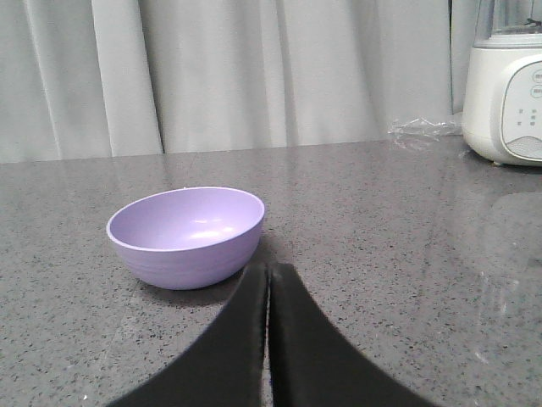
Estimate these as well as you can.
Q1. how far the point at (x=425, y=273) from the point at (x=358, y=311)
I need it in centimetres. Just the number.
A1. 8.2

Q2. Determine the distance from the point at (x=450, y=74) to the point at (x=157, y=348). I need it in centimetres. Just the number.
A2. 71.7

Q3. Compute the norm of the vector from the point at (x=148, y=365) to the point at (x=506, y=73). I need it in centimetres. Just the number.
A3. 54.2

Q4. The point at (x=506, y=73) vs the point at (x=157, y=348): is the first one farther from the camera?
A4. Yes.

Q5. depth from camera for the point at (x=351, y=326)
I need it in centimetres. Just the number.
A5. 30.3

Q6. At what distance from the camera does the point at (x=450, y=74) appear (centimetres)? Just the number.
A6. 78.2

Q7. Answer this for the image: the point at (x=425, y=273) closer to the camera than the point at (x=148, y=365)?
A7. No.

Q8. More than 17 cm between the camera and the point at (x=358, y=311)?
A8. Yes.

